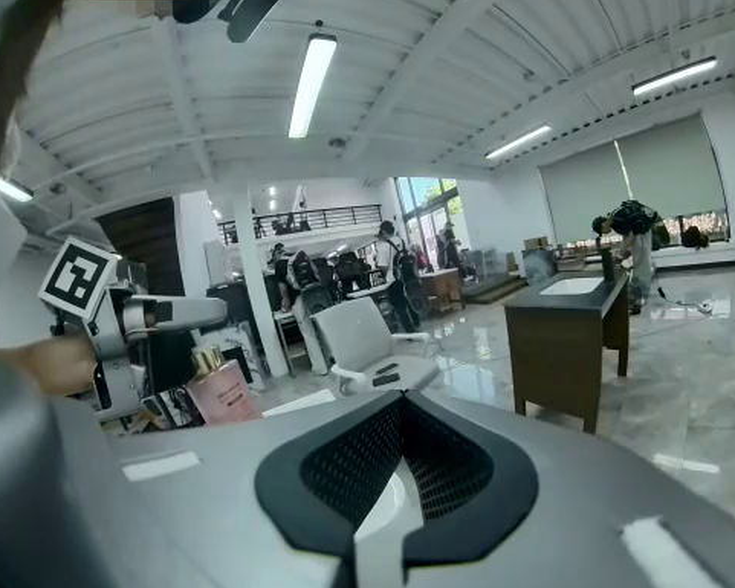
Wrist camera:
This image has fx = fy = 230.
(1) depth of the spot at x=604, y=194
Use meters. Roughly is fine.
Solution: In camera coordinates, the spot at x=604, y=194 has a depth of 2.5 m.
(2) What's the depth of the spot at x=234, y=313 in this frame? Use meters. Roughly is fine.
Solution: The spot at x=234, y=313 lies at roughly 3.0 m from the camera.
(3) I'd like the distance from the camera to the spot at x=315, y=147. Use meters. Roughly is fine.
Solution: Seen from the camera, the spot at x=315, y=147 lies at a depth of 2.8 m.
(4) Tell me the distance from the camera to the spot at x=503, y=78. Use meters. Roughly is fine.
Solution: Measured from the camera, the spot at x=503, y=78 is 1.6 m away.
